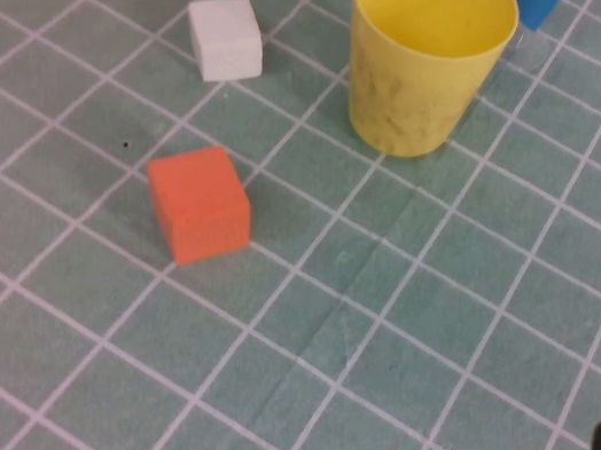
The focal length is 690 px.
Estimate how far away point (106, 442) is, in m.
0.29
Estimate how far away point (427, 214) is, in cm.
37.6
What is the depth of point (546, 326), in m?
0.36
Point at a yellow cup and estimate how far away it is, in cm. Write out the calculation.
Pixel: (427, 71)
Opposite edges: (350, 77), (486, 77)
Span in the image = 486 - 350 = 136 px
Real span ≈ 6.8 cm
Depth = focal length * real span / span in the image = 690 * 6.8 / 136 = 34.5 cm
